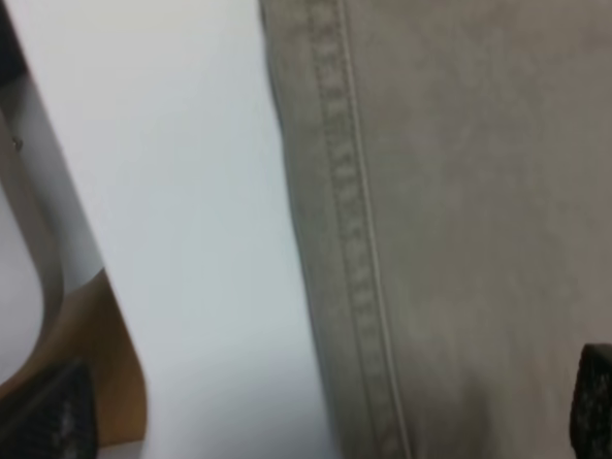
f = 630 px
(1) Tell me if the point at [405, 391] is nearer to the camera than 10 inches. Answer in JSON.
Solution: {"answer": true}
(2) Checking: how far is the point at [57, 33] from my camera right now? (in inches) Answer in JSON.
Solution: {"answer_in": 5.9}
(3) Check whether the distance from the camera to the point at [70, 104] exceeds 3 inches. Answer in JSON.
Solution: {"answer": true}
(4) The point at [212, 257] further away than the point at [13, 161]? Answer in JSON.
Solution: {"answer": false}
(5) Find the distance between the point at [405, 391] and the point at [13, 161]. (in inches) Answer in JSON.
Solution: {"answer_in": 12.0}
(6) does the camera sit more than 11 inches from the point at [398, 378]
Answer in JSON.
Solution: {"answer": false}
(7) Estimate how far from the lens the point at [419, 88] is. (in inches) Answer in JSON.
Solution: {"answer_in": 6.0}
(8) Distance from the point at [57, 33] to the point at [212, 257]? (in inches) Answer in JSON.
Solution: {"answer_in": 2.5}
